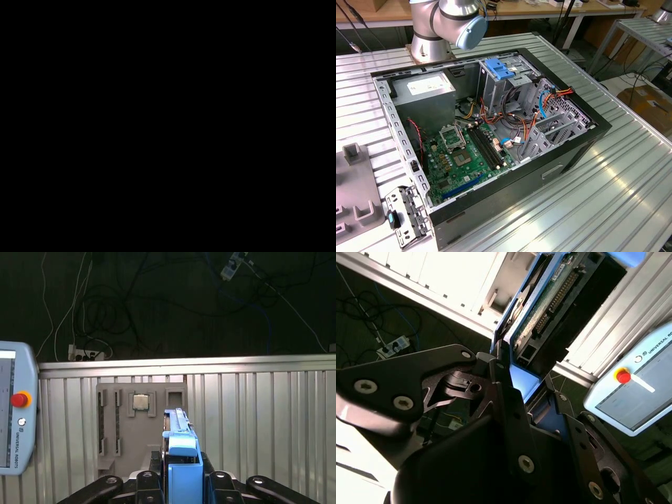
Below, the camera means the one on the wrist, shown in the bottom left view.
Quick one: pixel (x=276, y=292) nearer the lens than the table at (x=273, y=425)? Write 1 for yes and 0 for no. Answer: 0
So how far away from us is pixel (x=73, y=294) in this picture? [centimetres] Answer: 131.4 cm
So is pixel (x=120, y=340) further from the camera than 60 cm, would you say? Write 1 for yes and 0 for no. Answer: 1
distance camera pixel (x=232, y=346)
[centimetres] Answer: 131.6 cm
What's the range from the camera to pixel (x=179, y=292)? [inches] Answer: 51.2 in
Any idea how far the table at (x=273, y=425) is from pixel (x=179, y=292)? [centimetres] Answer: 106.8 cm
